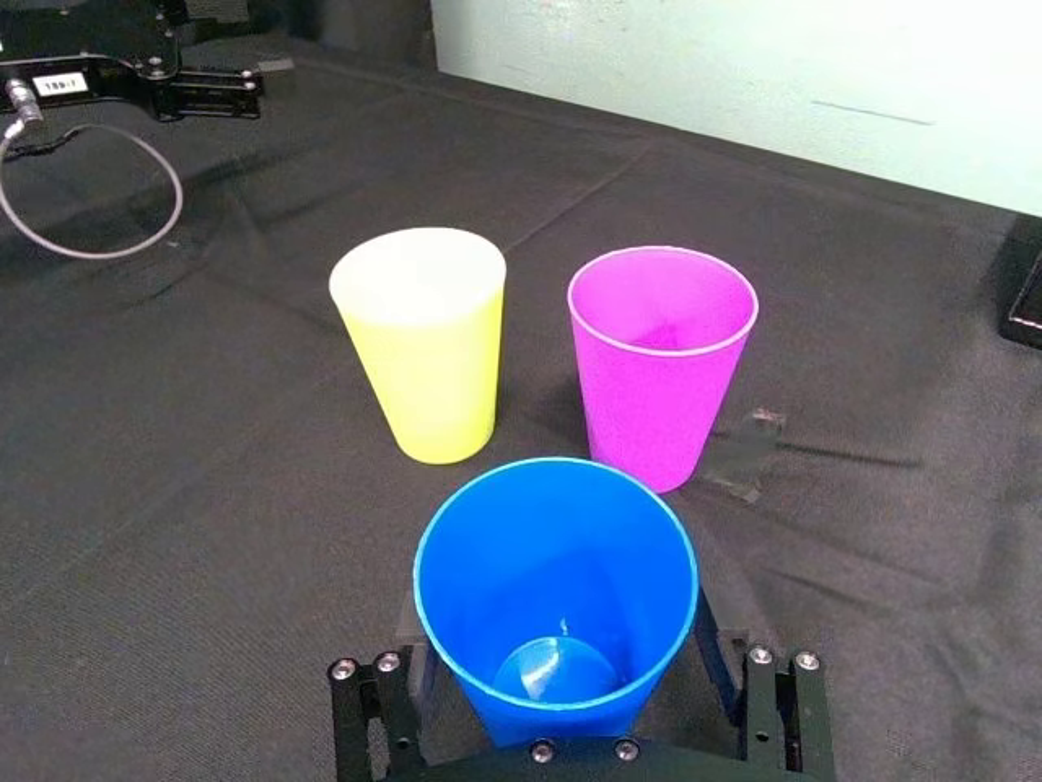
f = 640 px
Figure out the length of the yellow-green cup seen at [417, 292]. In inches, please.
3.6 inches
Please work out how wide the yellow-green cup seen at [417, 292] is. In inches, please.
2.2 inches
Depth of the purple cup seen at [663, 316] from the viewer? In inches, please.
10.1 inches
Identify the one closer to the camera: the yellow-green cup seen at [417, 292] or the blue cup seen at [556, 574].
The blue cup
